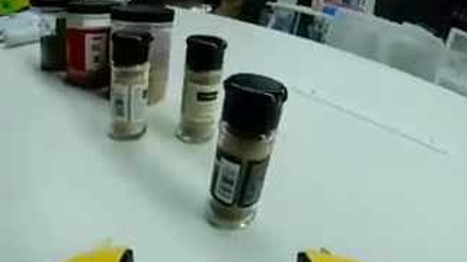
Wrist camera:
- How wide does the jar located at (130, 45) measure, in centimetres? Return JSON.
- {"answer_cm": 3.5}
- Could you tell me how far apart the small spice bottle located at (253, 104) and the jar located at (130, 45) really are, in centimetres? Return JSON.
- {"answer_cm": 15.0}
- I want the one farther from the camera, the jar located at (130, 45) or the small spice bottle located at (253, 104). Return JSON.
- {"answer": "jar"}
